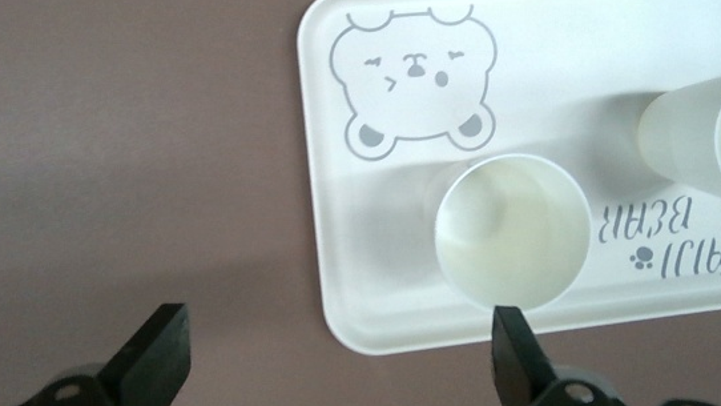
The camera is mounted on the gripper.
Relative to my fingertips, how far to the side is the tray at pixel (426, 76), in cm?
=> 4.3 cm to the right
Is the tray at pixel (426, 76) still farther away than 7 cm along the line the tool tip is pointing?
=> Yes
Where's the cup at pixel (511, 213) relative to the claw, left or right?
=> Right
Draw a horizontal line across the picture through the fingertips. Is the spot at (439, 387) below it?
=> Yes
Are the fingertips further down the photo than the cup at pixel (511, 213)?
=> Yes
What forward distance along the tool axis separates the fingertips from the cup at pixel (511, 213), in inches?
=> 6.4 in
